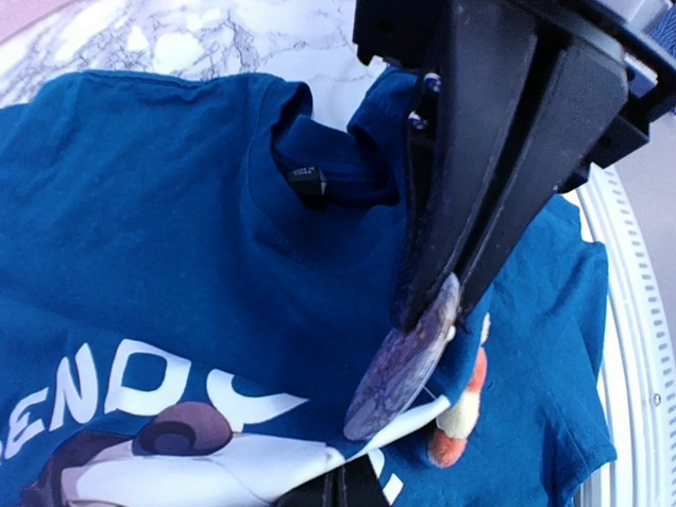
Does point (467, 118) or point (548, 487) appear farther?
point (548, 487)

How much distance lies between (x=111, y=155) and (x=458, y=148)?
18.4cm

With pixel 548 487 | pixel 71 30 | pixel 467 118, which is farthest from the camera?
pixel 71 30

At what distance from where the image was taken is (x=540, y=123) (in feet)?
0.211

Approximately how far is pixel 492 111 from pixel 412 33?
0.139 ft

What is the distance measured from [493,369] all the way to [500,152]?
13.5 cm

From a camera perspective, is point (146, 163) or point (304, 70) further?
point (304, 70)

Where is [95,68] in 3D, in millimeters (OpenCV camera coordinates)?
(-179, -136, 202)

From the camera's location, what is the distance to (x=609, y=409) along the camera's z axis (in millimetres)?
188

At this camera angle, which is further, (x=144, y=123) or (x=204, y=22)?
(x=204, y=22)

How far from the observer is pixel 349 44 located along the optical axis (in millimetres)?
257

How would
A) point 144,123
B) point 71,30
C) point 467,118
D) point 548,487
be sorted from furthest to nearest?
point 71,30 > point 144,123 > point 548,487 > point 467,118

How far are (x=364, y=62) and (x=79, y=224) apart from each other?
15.6 centimetres

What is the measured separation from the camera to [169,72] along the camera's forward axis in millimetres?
211

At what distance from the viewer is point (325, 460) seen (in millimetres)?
69

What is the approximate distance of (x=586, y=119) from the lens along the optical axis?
63mm

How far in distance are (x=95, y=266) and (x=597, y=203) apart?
1.221 feet

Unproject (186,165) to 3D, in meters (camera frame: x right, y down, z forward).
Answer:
(-0.081, -0.047, 0.178)

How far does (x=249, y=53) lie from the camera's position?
23.1 centimetres

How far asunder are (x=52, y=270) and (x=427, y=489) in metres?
0.203

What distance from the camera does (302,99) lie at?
19.6cm

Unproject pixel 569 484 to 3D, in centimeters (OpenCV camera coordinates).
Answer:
(12.2, 12.2, 13.7)

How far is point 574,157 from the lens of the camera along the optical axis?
65 millimetres
